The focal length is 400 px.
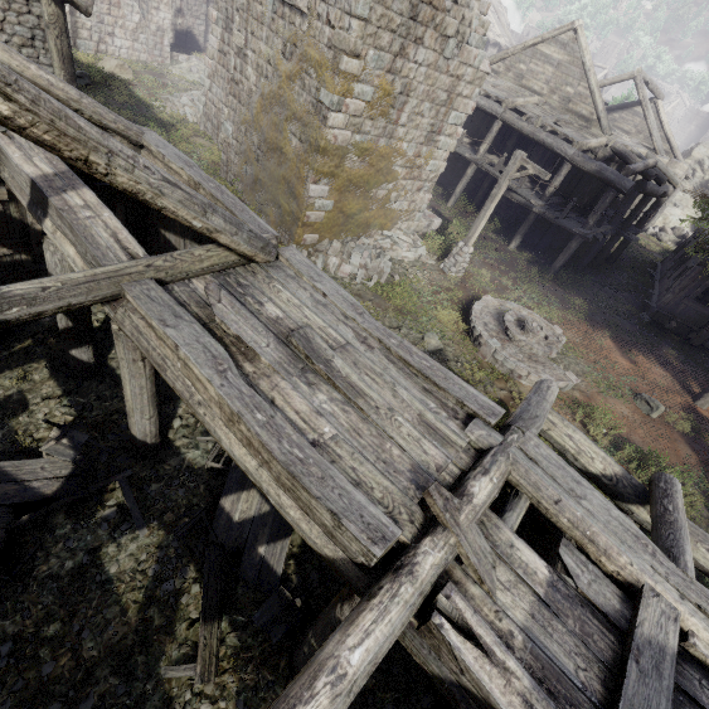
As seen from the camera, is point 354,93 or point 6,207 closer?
point 6,207

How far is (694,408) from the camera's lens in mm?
14315

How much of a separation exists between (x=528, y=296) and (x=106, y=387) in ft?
51.0

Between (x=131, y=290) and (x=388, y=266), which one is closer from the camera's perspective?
(x=131, y=290)

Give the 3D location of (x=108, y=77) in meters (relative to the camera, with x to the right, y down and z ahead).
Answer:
(-12.67, -14.26, 21.00)

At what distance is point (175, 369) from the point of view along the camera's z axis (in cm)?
479

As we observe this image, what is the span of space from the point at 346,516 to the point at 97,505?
19.8 feet

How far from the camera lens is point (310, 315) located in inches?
231

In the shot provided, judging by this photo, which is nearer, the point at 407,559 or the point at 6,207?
the point at 407,559

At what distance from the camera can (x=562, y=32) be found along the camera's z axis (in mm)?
19376

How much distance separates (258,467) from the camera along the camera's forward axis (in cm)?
422

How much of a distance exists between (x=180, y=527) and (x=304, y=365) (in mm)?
4404

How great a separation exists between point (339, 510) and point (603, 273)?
23662mm

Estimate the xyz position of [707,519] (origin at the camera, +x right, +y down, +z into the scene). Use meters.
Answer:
(8.98, 4.21, 10.23)

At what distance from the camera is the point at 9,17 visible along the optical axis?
33.8ft

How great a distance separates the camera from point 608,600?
407cm

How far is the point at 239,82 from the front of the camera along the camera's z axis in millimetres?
14347

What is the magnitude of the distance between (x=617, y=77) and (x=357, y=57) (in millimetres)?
24067

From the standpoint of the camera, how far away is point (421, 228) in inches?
722

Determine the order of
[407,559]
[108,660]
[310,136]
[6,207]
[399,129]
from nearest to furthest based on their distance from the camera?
1. [407,559]
2. [108,660]
3. [6,207]
4. [310,136]
5. [399,129]

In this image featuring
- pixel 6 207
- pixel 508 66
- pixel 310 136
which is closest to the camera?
pixel 6 207

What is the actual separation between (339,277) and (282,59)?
6.66 metres

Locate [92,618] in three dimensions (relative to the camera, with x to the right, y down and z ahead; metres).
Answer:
(-4.12, 4.16, 6.22)
